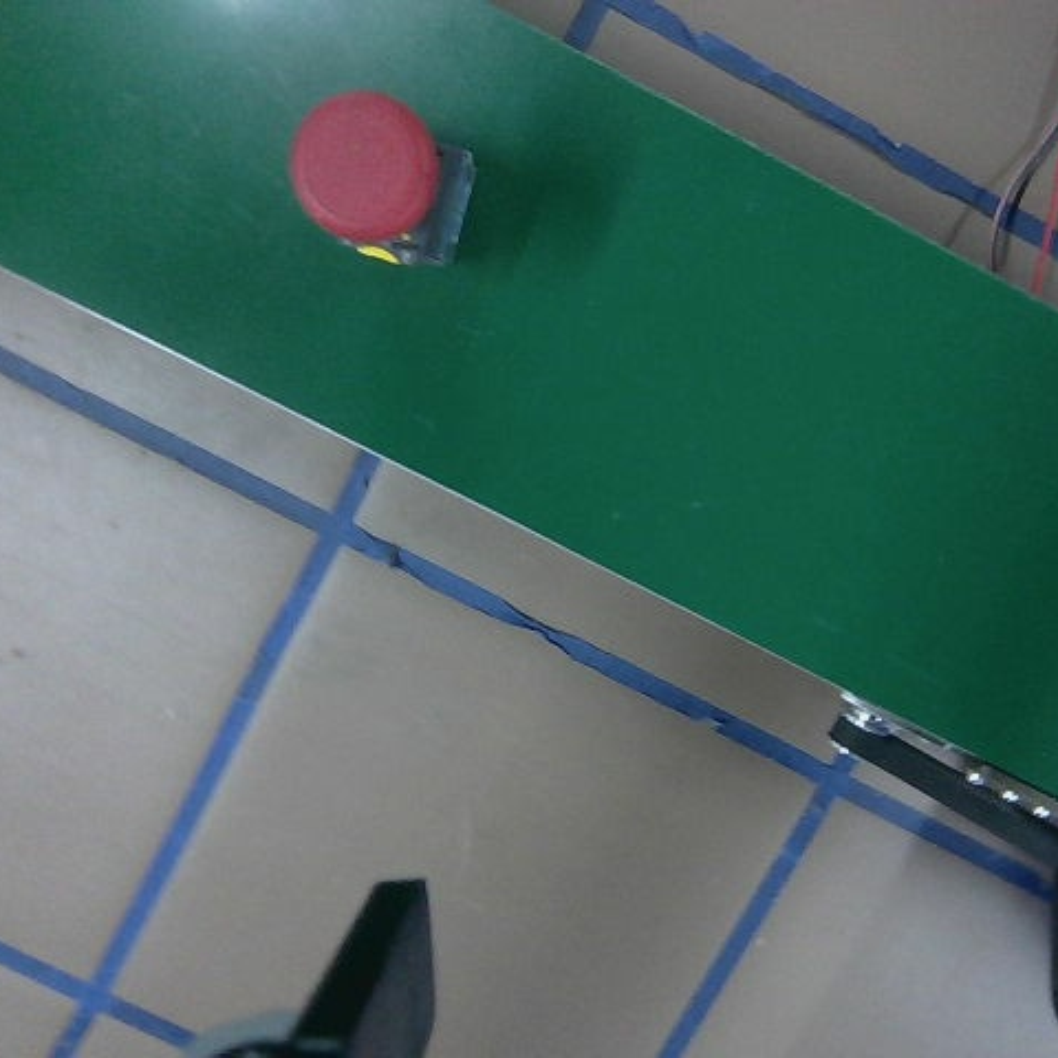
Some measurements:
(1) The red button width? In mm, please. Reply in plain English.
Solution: I'd say 40 mm.
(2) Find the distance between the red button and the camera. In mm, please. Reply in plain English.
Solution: It's about 284 mm away.
